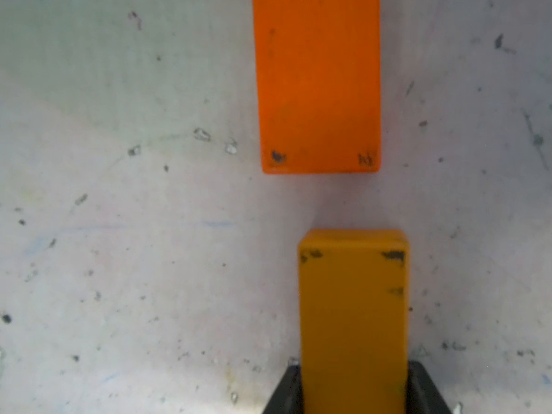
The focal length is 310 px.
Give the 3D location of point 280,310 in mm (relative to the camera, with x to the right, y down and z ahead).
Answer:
(3, 30, 101)

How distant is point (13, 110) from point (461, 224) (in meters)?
0.137

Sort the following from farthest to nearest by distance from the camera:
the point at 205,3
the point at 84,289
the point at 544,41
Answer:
the point at 84,289 → the point at 205,3 → the point at 544,41

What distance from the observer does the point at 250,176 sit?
96 millimetres

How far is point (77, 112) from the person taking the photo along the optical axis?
109mm

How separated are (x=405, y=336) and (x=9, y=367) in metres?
0.134

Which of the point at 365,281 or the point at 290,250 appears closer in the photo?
the point at 365,281

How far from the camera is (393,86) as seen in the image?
7.8 cm

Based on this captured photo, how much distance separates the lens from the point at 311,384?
0.082 m

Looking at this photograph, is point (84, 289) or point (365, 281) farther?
point (84, 289)

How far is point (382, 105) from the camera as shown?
3.15 inches

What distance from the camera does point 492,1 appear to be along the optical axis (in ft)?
0.222

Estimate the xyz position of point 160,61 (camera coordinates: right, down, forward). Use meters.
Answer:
(-0.031, -0.039, 0.098)

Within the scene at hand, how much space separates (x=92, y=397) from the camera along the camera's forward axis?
126 millimetres

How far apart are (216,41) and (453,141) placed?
0.071 meters

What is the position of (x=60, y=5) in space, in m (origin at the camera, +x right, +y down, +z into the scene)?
(-0.059, -0.054, 0.104)

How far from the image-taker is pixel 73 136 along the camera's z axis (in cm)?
11.1

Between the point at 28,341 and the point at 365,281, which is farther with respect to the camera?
the point at 28,341

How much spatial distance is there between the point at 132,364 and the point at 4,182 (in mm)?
67

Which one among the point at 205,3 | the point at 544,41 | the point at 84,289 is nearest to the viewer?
the point at 544,41

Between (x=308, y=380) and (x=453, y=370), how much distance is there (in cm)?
4.5

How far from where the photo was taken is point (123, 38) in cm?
10.1
